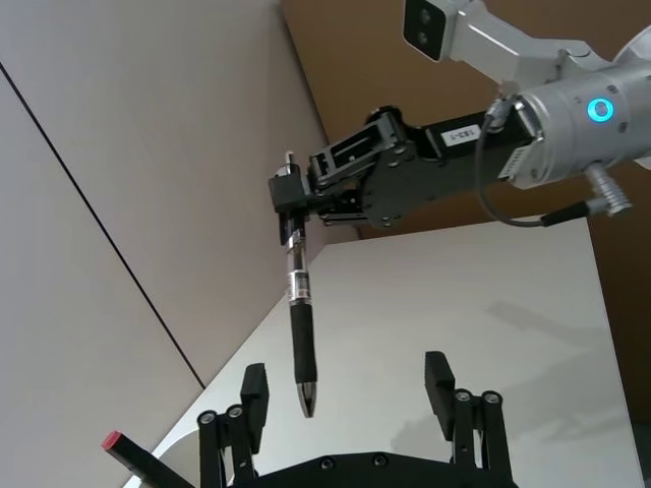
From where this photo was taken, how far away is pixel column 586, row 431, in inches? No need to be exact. About 13 inches.
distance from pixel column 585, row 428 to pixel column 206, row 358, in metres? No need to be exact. About 0.46 metres.
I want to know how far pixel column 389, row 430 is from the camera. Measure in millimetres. About 404 millimetres.
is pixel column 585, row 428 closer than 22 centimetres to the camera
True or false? False.
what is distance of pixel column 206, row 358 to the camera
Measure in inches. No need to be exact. About 23 inches.
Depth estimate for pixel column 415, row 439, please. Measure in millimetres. About 385 millimetres.
